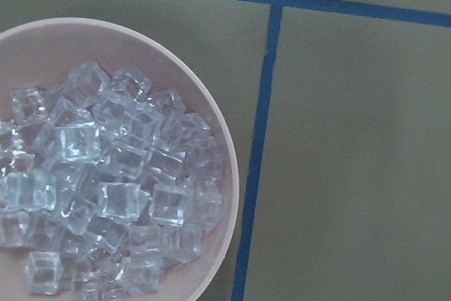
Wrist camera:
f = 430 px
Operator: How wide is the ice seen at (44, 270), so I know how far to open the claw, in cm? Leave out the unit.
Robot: 2.7
